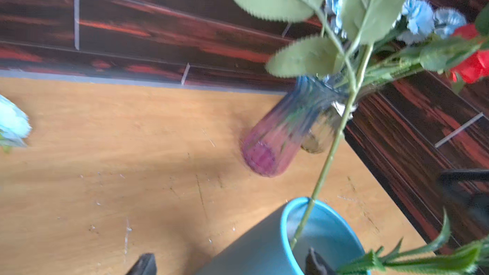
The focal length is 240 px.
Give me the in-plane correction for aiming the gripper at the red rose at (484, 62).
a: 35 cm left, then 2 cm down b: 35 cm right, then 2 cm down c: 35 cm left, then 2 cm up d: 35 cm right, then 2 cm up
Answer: d
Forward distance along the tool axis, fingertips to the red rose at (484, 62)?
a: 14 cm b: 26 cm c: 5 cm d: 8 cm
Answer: b
